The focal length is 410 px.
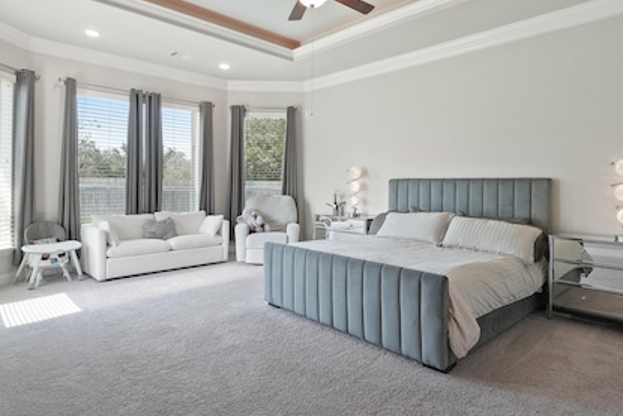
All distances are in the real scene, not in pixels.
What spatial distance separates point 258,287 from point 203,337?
1.51 metres

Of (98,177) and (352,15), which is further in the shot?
(98,177)

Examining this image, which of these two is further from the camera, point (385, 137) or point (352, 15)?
point (385, 137)

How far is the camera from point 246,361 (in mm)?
3004

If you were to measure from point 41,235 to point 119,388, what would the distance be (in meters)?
3.55

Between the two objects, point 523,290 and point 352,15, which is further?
point 352,15

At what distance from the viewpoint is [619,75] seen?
3.66 m

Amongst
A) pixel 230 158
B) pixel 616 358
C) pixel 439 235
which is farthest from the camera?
pixel 230 158

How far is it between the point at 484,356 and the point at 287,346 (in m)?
1.48

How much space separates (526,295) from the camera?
3.60m

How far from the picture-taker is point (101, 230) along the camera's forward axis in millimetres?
5202

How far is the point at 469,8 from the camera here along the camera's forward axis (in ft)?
12.8

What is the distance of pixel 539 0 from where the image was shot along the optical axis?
12.1 feet

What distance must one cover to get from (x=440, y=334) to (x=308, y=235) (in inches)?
184

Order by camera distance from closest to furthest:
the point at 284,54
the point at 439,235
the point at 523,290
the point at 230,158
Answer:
the point at 523,290 → the point at 439,235 → the point at 284,54 → the point at 230,158

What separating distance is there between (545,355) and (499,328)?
0.40m

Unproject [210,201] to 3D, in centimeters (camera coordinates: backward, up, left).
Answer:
(-699, 12, 168)

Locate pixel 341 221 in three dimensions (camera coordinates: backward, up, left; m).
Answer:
(-6.13, -0.19, -0.47)

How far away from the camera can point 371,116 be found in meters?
6.03

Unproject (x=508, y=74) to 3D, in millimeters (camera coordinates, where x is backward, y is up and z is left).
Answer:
(-4448, 1527, -2244)

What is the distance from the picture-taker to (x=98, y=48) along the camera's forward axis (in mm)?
5589

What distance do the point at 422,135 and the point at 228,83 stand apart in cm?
364

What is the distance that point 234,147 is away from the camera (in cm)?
706
